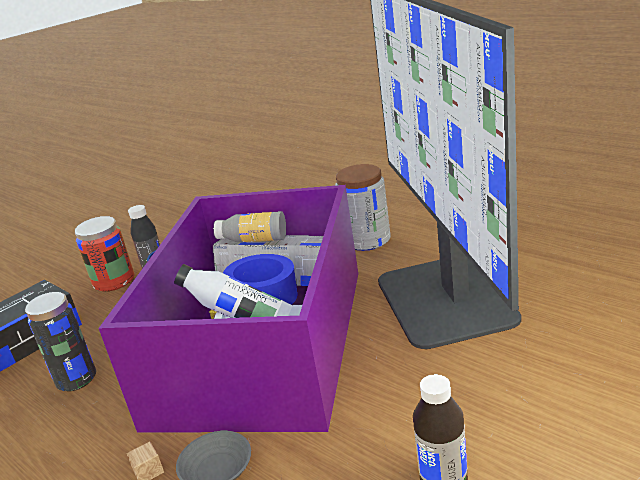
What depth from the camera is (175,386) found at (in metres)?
0.838

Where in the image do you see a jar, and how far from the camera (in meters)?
(366, 205), 1.185 meters

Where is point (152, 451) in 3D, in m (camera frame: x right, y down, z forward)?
(-0.203, 0.256, 0.808)

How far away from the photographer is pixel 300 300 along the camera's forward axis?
111.1 centimetres

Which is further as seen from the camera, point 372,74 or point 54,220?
point 372,74

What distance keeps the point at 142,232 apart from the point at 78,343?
0.295m

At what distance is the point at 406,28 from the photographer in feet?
3.013

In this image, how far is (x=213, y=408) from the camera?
0.846 meters

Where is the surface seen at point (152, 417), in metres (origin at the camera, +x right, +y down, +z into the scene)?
(-0.219, 0.232, 0.870)

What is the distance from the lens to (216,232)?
108.1cm

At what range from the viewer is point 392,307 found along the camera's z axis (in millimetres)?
1042

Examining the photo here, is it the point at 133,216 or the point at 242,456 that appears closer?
the point at 242,456

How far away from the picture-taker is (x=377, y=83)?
224.6 centimetres

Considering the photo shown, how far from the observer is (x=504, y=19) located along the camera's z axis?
2842mm

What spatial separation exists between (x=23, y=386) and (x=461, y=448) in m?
0.683

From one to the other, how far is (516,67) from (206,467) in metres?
1.769

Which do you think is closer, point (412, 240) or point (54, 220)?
point (412, 240)

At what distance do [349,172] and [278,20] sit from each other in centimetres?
276.6
